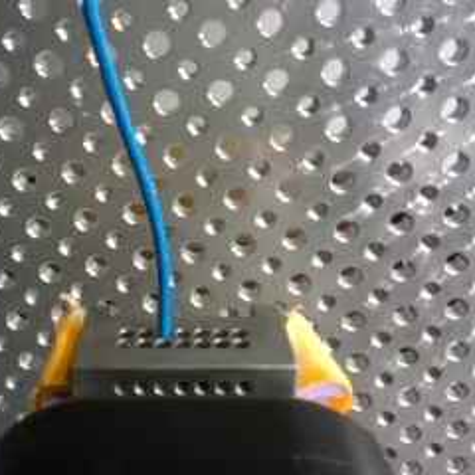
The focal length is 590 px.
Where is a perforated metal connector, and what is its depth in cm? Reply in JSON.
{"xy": [224, 359], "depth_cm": 10.6}
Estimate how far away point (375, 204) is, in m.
0.23
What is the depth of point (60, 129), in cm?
22.5
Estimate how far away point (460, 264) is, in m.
0.24
